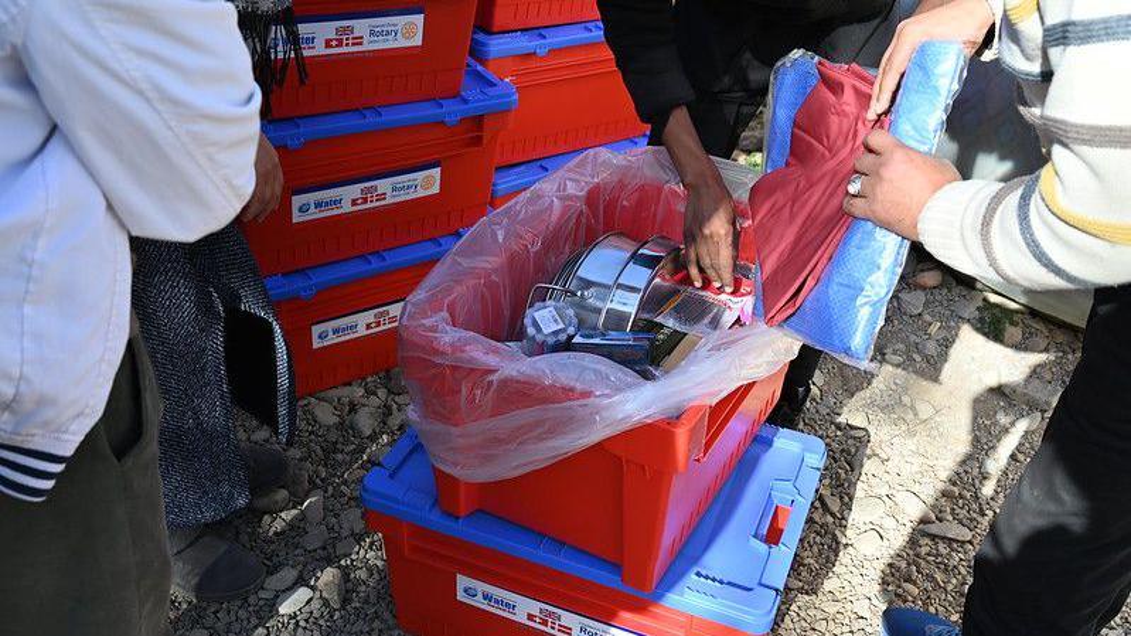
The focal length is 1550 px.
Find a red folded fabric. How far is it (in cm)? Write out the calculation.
Location: (810, 189)
Edge pixels: (767, 322), (850, 67)
Size in the image = sqrt((850 - 767)^2 + (322 - 67)^2) = 268 px
Actual size: about 43.6 cm
Depth = focal length * actual size / size in the image = 1550 * 43.6 / 268 = 252.2 cm
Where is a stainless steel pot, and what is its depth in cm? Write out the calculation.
Location: (609, 279)
Edge pixels: (528, 303), (675, 242)
Size in the image = sqrt((675 - 528)^2 + (303 - 242)^2) = 159 px
Actual size: about 27.0 cm
Depth = focal length * actual size / size in the image = 1550 * 27.0 / 159 = 263.2 cm
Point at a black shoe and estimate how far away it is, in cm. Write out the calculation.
Location: (213, 567)
Edge pixels: (171, 548), (262, 584)
Size in the image = sqrt((262 - 171)^2 + (584 - 548)^2) = 98 px
Actual size: about 17.1 cm
Depth = focal length * actual size / size in the image = 1550 * 17.1 / 98 = 270.5 cm
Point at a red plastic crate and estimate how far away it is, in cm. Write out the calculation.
Location: (629, 483)
Edge pixels: (448, 512), (776, 401)
Size in the image = sqrt((776 - 448)^2 + (512 - 401)^2) = 346 px
Actual size: about 53.9 cm
Depth = focal length * actual size / size in the image = 1550 * 53.9 / 346 = 241.5 cm
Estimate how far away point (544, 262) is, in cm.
275.3
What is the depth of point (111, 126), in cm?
169.7
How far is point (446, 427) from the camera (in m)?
2.392
